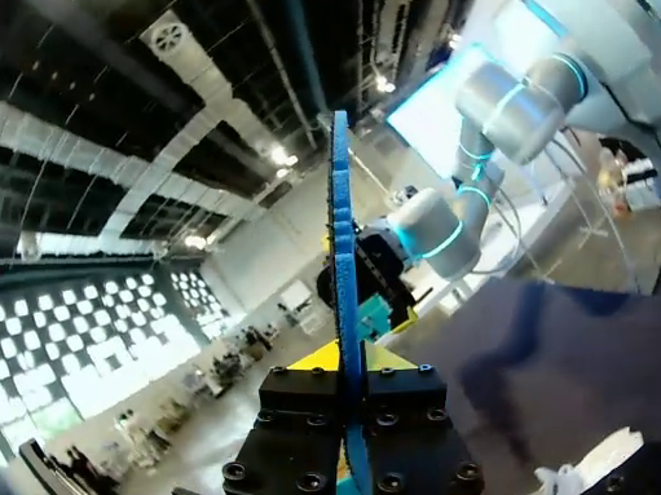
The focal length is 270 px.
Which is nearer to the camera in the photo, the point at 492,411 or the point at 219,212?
the point at 492,411

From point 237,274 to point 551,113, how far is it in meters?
9.827

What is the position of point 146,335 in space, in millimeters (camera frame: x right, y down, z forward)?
(-5930, 2841, 7004)

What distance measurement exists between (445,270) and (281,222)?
8.808 meters

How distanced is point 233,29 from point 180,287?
8.544m

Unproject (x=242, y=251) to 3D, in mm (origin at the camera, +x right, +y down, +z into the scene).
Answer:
(-3092, 152, 9276)

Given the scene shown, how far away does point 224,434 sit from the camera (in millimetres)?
4085

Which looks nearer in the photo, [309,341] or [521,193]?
[521,193]

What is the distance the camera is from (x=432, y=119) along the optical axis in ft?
5.804

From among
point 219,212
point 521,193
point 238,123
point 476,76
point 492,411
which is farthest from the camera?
point 219,212

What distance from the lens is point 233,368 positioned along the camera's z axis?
802.8 centimetres

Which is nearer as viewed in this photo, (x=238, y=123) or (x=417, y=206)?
(x=417, y=206)

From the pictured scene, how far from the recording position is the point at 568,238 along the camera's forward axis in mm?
1813

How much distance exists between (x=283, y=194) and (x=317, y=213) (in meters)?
1.367

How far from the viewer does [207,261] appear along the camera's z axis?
31.369 feet

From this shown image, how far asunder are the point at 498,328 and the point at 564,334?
10.04 inches

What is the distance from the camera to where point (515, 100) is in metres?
0.298

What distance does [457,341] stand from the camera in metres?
0.798

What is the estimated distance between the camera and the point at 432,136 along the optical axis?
1.804 meters

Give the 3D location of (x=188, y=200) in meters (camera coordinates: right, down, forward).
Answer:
(-4.210, -1.315, 7.202)

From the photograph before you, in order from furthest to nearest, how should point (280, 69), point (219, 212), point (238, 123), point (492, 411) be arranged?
1. point (219, 212)
2. point (238, 123)
3. point (280, 69)
4. point (492, 411)

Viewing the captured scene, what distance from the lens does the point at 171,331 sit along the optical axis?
25.605ft

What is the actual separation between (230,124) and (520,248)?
6.518m
